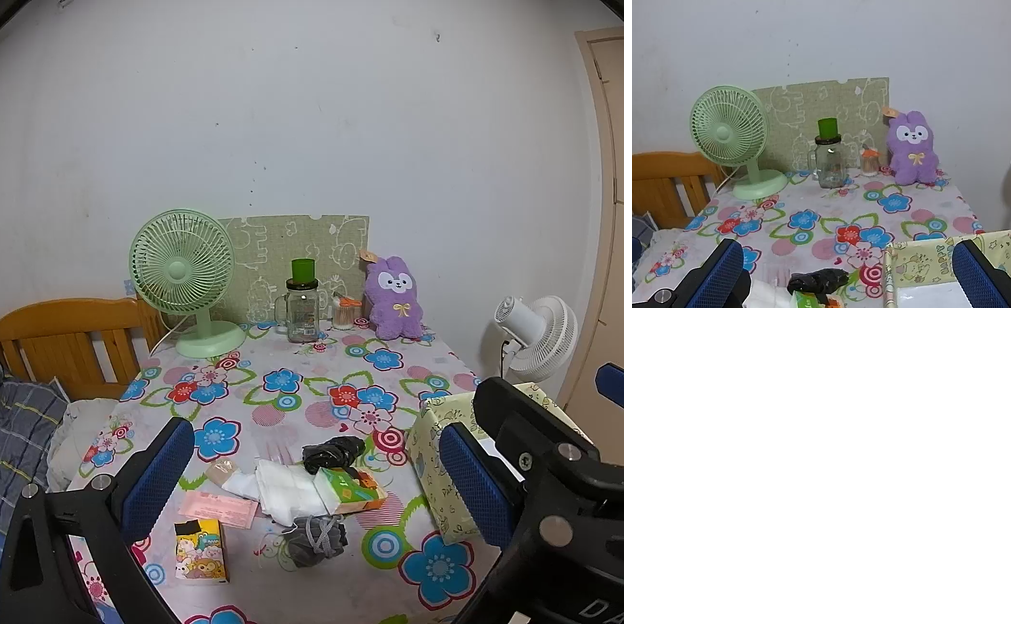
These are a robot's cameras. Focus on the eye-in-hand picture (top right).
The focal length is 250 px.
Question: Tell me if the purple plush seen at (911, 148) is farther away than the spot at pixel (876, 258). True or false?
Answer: true

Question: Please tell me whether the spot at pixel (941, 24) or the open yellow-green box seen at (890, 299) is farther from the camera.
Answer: I think the spot at pixel (941, 24).

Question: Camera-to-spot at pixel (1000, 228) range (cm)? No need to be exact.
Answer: It's 83 cm away.

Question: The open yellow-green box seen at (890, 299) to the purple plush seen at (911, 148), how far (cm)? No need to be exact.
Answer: About 49 cm apart.

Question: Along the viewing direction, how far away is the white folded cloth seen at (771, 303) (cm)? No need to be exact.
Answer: It's roughly 30 cm from the lens.

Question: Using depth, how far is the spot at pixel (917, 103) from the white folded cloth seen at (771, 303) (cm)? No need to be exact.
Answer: My estimate is 67 cm.

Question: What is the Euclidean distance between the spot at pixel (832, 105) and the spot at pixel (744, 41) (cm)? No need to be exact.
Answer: I get 35 cm.

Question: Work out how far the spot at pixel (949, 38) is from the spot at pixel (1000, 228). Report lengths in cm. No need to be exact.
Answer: Best guess: 77 cm.

